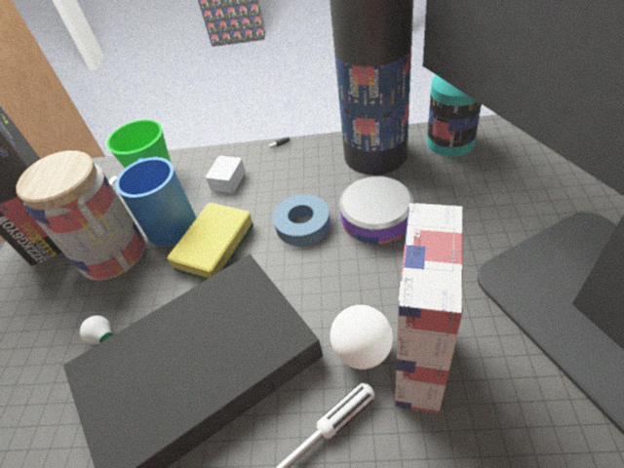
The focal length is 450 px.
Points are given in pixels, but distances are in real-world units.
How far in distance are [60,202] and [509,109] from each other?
446mm

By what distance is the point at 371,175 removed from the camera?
595 mm

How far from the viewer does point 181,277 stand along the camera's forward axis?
52.2cm

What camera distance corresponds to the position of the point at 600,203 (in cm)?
51.5

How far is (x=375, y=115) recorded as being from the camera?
20.66 inches

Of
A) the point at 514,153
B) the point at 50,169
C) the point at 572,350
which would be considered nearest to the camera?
the point at 572,350

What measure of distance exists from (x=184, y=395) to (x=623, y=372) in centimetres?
37.6

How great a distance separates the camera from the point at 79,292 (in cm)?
52.7

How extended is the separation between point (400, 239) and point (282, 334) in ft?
0.612

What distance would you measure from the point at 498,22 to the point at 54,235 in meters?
0.481

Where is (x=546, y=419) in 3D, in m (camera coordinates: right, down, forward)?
(0.195, 0.155, 0.372)

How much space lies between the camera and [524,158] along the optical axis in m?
0.579

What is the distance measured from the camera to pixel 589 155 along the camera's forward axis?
0.369 metres

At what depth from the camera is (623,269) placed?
1.163 feet

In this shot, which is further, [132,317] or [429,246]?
[132,317]

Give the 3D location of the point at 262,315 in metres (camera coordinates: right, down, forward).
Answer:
(-0.048, 0.079, 0.434)

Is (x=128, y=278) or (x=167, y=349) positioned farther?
(x=128, y=278)
